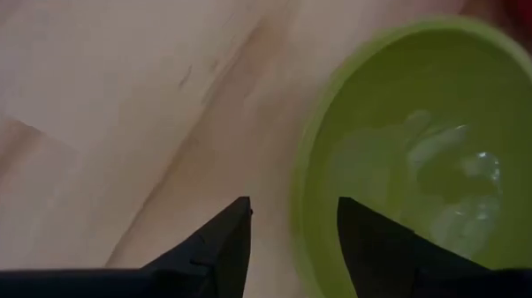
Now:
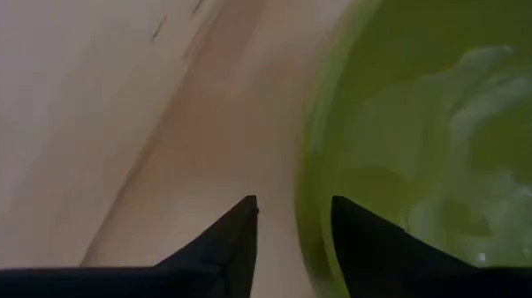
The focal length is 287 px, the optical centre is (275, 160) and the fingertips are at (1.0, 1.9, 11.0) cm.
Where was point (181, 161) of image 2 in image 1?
[195, 181]
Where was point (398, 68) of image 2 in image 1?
[366, 117]
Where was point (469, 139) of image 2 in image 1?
[419, 171]
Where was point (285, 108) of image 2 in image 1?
[280, 140]
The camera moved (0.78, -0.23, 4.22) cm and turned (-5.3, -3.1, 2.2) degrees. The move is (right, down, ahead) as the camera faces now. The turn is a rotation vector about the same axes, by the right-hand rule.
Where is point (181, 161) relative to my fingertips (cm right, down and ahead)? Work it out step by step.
In image 1: (195, 181)
Lens distortion: small
Corrected for the turn = (195, 181) rotated by (5.3, 3.1, -2.2) degrees = (212, 157)
Shift in x = 212 - 181 = 31 px
Pixels from centre = 212 - 275 = -63 px
Depth = (focal length * move right - pixels from centre * move ahead) / shift = (287 * 0.78 - (-63) * 4.22) / 31 = (223.86 - (-265.86)) / 31 = 489.72 / 31 = 15.8 cm
Right of the camera = (x - centre x) * depth / focal length = (181 - 275) * 15.8 / 287 = -5.2 cm
Down from the camera = (y - centre y) * depth / focal length = (161 - 160) * 15.8 / 287 = 0.1 cm
Offset = (right, down, depth) - fingertips = (-5.2, 0.1, 15.8) - (1.0, 1.9, 11.0) = (-6.2, -1.8, 4.8) cm
Would the fingertips close on that exact spot? no
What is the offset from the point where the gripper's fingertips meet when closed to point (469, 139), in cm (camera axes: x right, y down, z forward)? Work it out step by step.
In image 1: (419, 171)
Lens distortion: small
Corrected for the turn = (419, 171) rotated by (5.3, 3.1, -2.2) degrees = (439, 138)
Shift in x = 439 - 469 = -30 px
Pixels from centre = 439 - 275 = 164 px
Depth = (focal length * move right - pixels from centre * move ahead) / shift = (287 * 0.78 - 164 * 4.22) / (-30) = (223.86 - 692.08) / (-30) = -468.22 / (-30) = 15.6 cm
Right of the camera ~ 10.7 cm
Down from the camera ~ -1.2 cm
Offset = (right, down, depth) - fingertips = (10.7, -1.2, 15.6) - (1.0, 1.9, 11.0) = (9.7, -3.1, 4.6) cm
Would the fingertips close on that exact spot? no
